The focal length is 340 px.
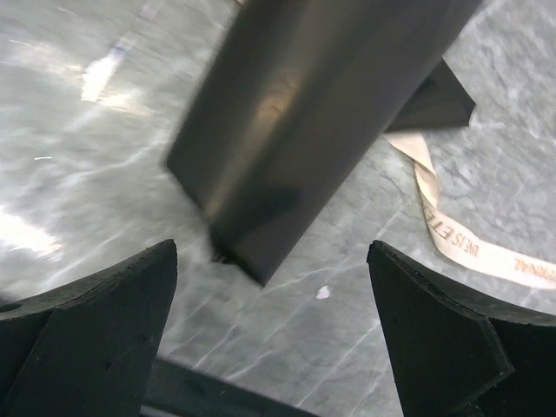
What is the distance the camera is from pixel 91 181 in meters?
0.170

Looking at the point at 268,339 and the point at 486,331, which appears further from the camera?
the point at 268,339

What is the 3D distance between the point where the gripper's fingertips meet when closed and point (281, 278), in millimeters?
67

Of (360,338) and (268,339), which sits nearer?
(268,339)

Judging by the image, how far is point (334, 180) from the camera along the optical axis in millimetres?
159

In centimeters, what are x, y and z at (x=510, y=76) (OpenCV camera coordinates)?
(18.9, -10.9, 28.3)

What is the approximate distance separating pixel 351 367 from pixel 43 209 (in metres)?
0.207

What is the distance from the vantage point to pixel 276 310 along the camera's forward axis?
0.211 metres

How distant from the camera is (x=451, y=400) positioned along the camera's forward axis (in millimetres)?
77

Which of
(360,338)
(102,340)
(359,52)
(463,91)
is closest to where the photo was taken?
(102,340)

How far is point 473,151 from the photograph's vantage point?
0.884 feet

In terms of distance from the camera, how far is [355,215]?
229mm

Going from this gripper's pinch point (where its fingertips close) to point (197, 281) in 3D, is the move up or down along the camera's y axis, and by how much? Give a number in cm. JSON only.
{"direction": "down", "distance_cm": 2.3}

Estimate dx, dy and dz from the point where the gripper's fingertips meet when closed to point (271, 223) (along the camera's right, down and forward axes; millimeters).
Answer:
(-1, -11, 4)

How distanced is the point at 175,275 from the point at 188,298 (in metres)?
0.050

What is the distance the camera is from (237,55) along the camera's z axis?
13.8 centimetres

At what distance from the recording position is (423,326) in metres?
0.091

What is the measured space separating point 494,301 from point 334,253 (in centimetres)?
14.2

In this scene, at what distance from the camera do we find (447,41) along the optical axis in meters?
0.163

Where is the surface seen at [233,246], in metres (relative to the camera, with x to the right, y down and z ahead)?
(-0.023, 0.018, 0.152)

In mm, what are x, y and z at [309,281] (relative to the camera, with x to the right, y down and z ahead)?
(16, 48, 218)

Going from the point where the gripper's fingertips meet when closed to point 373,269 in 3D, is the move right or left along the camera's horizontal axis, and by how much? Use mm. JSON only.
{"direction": "right", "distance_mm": 43}

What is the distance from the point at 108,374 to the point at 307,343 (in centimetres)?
14.9

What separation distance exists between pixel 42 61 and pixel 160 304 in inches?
5.11

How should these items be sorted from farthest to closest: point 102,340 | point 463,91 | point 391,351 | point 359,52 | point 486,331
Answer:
point 463,91
point 359,52
point 391,351
point 102,340
point 486,331

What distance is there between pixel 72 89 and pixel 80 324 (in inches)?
5.23

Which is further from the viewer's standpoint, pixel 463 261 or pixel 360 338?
pixel 463 261
